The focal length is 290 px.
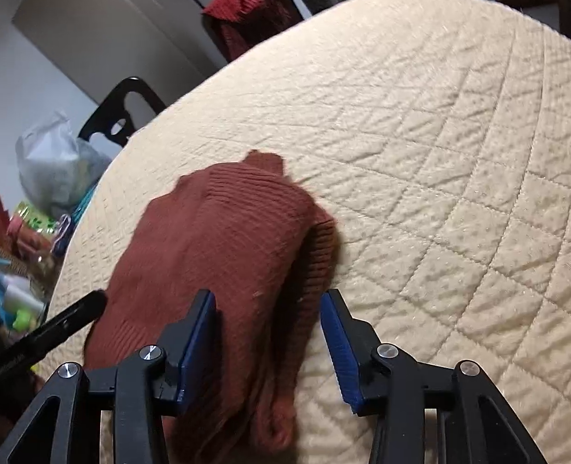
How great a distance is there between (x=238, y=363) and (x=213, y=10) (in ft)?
3.932

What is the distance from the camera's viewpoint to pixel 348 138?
0.647ft

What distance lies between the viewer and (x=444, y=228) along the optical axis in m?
0.123

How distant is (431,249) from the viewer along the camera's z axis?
0.398ft

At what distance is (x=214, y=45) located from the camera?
40.71 inches

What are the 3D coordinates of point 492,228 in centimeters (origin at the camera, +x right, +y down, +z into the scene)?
(9.6, -0.1, 10.7)

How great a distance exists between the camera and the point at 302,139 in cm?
22.9

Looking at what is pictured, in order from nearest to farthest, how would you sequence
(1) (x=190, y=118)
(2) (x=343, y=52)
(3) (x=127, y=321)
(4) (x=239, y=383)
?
(4) (x=239, y=383) < (3) (x=127, y=321) < (2) (x=343, y=52) < (1) (x=190, y=118)

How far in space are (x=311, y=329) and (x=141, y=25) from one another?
50.92 inches

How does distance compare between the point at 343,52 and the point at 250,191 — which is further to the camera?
the point at 343,52

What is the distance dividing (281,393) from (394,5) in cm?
47.8

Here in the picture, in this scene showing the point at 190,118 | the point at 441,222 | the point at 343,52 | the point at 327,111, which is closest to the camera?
the point at 441,222

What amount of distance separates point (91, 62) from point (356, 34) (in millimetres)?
1299

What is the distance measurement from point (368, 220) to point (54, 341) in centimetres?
21.6

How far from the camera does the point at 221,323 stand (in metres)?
0.119

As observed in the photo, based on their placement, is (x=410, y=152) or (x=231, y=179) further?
(x=231, y=179)

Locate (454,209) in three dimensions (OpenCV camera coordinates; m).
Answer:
(0.084, -0.010, 0.124)

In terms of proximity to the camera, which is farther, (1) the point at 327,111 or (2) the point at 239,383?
(1) the point at 327,111

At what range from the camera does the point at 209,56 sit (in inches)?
39.65

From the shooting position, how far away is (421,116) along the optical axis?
167mm

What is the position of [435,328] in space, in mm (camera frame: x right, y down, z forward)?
(62, 39, 102)

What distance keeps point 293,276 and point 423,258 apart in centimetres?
6.4

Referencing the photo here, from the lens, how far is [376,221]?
0.485ft
